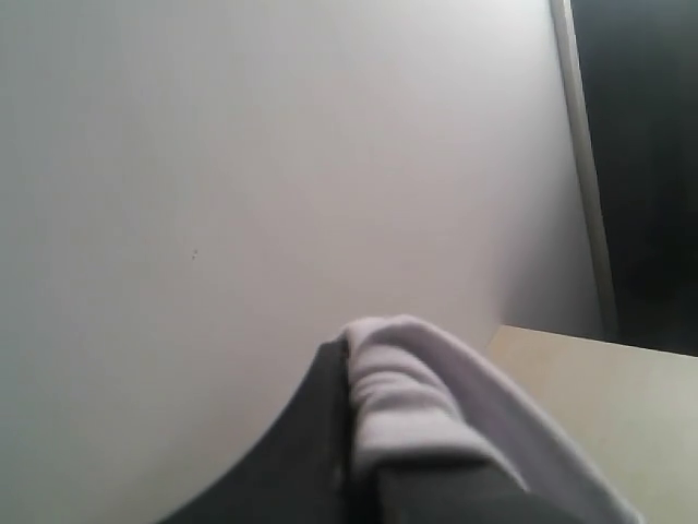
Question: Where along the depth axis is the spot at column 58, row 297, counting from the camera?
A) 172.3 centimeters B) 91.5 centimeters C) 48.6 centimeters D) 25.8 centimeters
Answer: C

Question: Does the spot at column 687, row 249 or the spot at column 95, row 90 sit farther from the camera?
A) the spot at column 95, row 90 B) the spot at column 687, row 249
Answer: B

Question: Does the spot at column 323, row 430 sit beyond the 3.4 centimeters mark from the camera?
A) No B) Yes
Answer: B

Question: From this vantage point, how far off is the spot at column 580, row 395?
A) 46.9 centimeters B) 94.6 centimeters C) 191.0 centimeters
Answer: B

